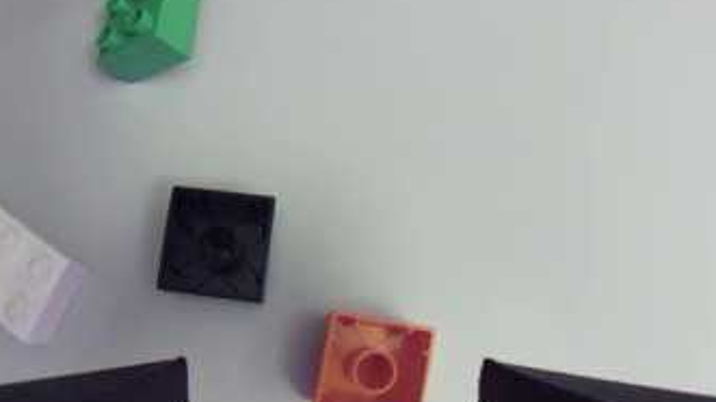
How much is the width of the black brick near (x=217, y=243), in inches?
Answer: ~1.2 inches
Any idea how far the black brick near (x=217, y=243) is from the loose small orange brick near (x=377, y=368), in inches?
Answer: ~2.4 inches
